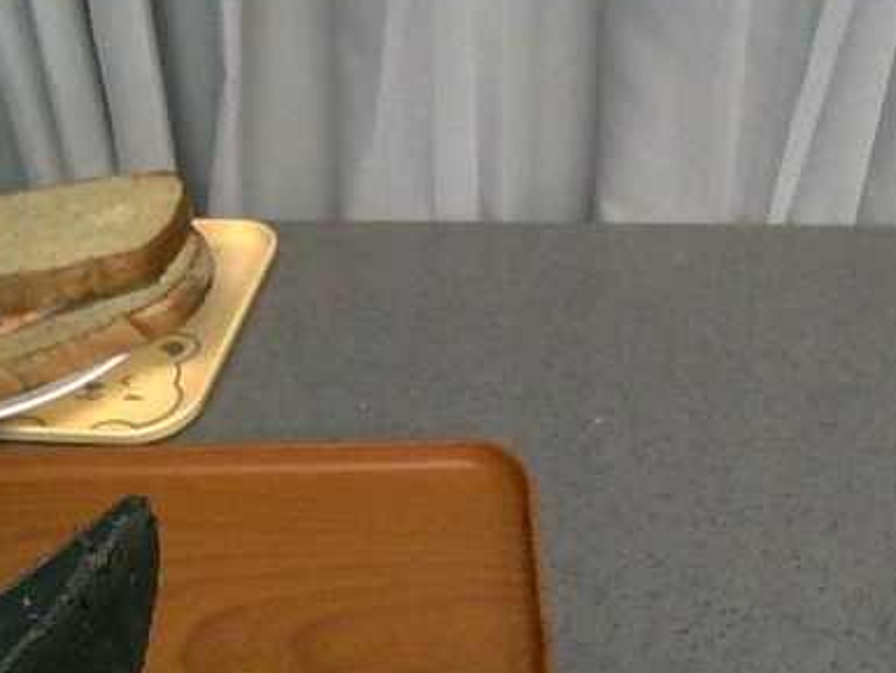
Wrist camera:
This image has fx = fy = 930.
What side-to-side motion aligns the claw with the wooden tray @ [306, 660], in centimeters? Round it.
Left 7 cm.

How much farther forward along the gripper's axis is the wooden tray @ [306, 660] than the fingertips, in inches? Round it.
Approximately 7 in.

